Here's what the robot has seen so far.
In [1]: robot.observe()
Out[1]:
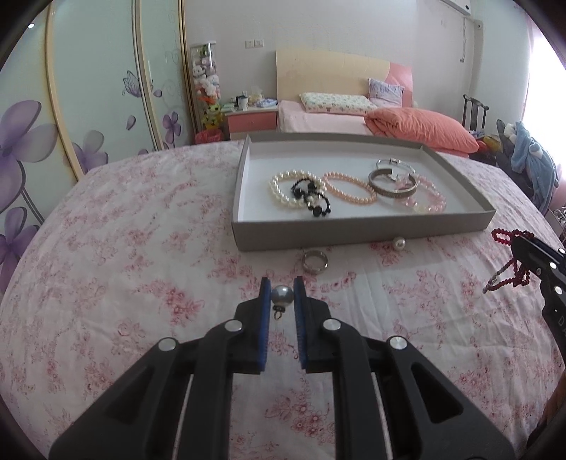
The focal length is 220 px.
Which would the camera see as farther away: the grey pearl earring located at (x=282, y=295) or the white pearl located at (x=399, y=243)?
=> the white pearl
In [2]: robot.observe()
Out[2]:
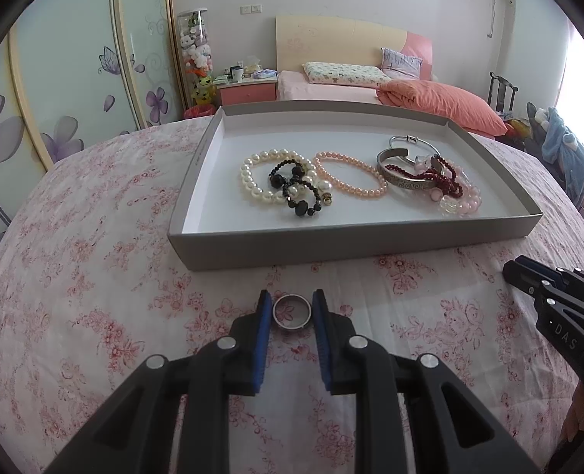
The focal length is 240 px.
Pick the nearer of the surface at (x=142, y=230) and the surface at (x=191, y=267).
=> the surface at (x=191, y=267)
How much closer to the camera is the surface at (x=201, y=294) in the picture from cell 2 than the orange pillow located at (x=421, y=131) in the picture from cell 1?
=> 81.0 centimeters
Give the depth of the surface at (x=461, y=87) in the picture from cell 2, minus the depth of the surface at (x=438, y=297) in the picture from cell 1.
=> 159.6 centimeters
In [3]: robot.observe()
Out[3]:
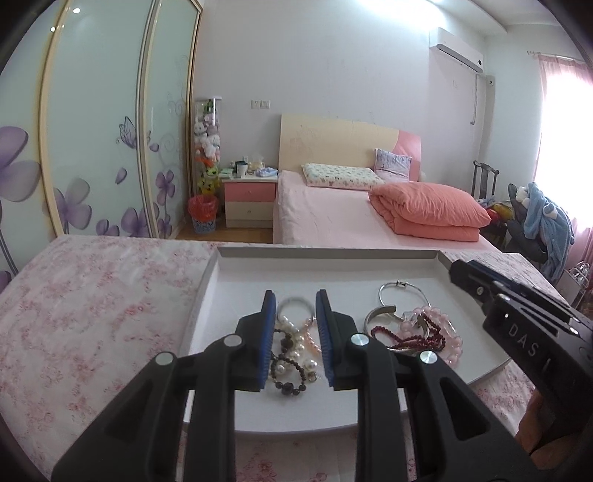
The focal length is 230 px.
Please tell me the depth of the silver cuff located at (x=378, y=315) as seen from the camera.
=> 22.6 centimeters
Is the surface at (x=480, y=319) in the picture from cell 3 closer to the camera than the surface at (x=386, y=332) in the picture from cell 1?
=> no
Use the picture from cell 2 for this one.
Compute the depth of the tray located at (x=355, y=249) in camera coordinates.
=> 13.5 centimeters
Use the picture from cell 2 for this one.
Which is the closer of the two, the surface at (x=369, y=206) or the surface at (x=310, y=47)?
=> the surface at (x=369, y=206)
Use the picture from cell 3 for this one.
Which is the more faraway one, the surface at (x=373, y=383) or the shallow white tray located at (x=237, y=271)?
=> the shallow white tray located at (x=237, y=271)
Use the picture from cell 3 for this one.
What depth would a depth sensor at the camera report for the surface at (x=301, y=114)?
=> 184.1 centimeters
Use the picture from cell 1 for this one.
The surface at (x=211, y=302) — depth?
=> 15.3 centimeters
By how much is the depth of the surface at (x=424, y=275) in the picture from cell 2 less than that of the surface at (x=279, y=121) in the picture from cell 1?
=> 146.1 centimeters
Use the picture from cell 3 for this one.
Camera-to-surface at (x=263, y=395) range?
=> 14.4 centimeters
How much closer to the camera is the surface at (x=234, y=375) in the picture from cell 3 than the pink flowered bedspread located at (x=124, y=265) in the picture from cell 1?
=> 11.3 centimeters
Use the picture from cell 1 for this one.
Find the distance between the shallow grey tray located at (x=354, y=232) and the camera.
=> 18.0 centimeters
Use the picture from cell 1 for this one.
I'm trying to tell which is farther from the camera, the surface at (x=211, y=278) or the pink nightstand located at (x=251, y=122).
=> the pink nightstand located at (x=251, y=122)
